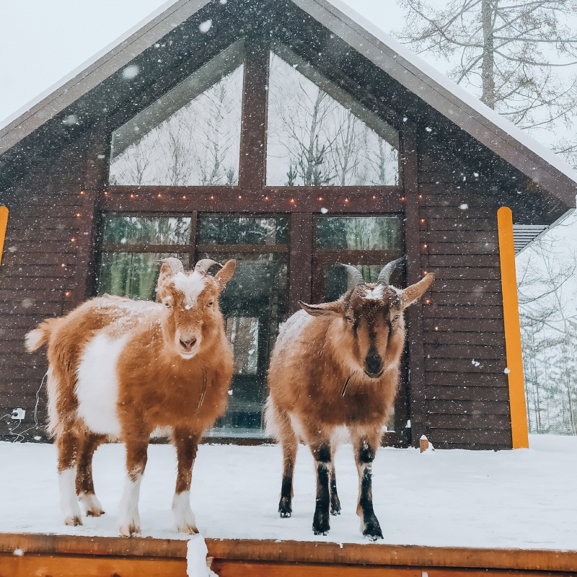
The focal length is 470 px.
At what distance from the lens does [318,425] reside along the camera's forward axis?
2209 millimetres

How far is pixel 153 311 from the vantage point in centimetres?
231

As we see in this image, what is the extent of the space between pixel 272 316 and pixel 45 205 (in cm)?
504

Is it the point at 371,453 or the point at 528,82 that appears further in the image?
the point at 528,82

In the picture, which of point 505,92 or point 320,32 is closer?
point 320,32

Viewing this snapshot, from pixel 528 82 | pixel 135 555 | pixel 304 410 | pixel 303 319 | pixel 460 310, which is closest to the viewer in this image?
pixel 135 555

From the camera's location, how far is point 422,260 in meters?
6.41

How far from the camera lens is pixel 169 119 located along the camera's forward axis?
23.3 feet

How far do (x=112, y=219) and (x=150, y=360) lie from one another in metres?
5.36

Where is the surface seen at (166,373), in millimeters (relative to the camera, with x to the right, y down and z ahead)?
(-528, 372, 2029)

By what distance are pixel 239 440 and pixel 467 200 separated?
4492mm

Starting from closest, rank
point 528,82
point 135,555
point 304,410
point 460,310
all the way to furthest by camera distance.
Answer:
point 135,555 → point 304,410 → point 460,310 → point 528,82

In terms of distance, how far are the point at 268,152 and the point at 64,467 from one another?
556cm

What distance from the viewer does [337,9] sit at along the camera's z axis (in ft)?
19.9

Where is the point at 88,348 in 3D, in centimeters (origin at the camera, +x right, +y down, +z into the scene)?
(-98, 29, 229)

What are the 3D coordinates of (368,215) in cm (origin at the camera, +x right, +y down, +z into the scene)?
(113, -103, 657)

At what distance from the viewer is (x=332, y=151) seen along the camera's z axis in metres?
6.88

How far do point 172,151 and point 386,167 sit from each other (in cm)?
319

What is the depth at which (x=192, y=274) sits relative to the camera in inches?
81.0

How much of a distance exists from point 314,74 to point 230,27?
1.48 metres

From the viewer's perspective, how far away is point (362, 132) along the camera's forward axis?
6.89 m

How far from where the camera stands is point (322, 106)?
6.98 metres

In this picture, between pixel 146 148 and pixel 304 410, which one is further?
pixel 146 148
